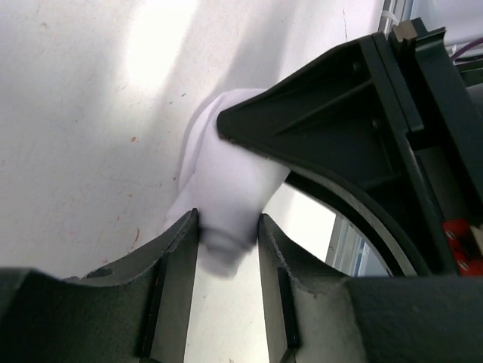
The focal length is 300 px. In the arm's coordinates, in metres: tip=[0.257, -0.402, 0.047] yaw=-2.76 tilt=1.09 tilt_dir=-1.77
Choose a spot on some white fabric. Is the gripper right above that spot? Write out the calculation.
White fabric: at (227, 181)
Spot straight below the gripper: (228, 218)
Offset right in the picture: about -0.002 m
Offset up in the picture: about 0.019 m
Picture right, in the arm's axes = (cos(yaw), sin(yaw)) = (cos(-2.76), sin(-2.76)) = (-0.928, -0.372)
Picture up, in the arm's axes = (-sin(yaw), cos(yaw)) = (0.372, -0.928)
Move = offset right * picture right + offset up * picture up = -0.002 * (-0.928, -0.372) + 0.019 * (0.372, -0.928) = (0.009, -0.017) m
New position = tip + move = (0.257, -0.402) + (0.009, -0.017) = (0.266, -0.419) m
Length of the move = sqrt(0.009^2 + (-0.017)^2) = 0.019 m
Lined up (within 0.02 m)? 0.019 < 0.02, so yes
